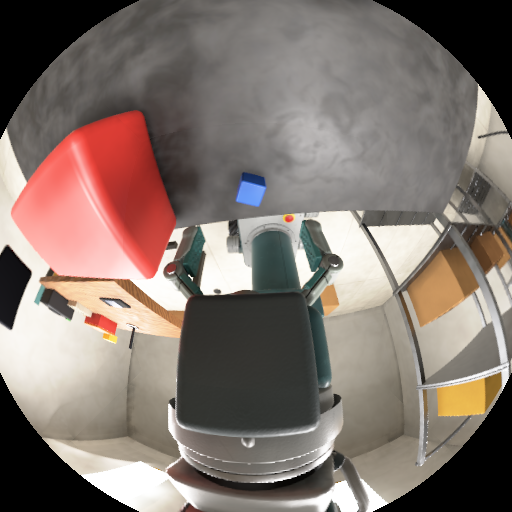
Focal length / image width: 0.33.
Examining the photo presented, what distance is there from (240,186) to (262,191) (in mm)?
23

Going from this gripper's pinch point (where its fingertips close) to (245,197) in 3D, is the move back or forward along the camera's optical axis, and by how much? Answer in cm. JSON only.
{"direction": "forward", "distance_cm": 4.8}

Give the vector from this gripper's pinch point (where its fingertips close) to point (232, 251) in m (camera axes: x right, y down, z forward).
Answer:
(-0.114, -0.004, 0.722)

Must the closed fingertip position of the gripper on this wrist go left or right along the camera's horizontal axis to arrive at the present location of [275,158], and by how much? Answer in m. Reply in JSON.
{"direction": "right", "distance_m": 0.024}

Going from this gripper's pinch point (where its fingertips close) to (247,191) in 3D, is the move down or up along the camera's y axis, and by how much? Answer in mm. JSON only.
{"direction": "up", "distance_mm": 46}

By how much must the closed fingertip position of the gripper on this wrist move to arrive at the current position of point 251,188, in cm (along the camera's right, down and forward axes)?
(-0.1, -4.8, 4.0)

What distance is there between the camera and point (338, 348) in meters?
2.645

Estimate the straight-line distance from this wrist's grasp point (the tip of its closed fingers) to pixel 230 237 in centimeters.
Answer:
73.5

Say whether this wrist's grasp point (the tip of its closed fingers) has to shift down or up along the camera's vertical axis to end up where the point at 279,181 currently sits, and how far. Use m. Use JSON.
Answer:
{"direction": "up", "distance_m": 0.066}

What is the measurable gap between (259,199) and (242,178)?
0.093 feet

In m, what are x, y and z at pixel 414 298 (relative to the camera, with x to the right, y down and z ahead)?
(0.757, 0.203, 0.539)

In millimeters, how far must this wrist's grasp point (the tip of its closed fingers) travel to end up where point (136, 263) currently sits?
110

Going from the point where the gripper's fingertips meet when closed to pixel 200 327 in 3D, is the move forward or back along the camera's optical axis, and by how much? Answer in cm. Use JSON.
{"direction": "back", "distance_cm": 8.3}

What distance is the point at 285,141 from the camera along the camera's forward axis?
0.466 ft

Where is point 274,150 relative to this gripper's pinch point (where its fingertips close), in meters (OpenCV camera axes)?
(0.022, -0.089, 0.032)

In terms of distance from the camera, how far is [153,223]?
14.9cm

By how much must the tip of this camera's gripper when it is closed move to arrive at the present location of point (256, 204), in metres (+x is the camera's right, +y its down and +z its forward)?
(0.004, -0.036, 0.055)

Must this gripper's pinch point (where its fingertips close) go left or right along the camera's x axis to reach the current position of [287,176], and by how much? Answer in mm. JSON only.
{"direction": "right", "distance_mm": 39}

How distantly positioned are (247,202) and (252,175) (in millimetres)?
31

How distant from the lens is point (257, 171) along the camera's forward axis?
16.9cm
